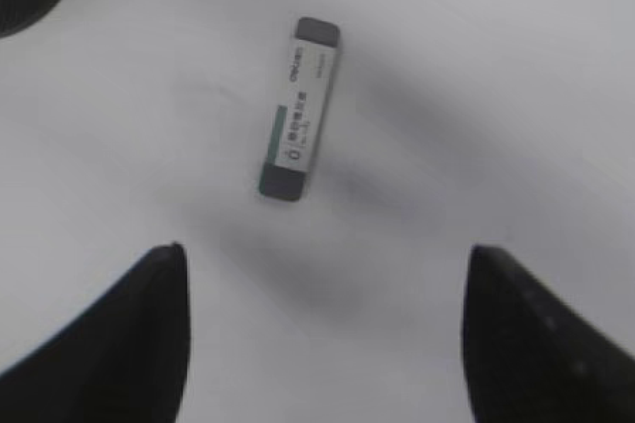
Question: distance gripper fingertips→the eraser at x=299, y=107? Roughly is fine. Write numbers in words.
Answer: Twelve centimetres.

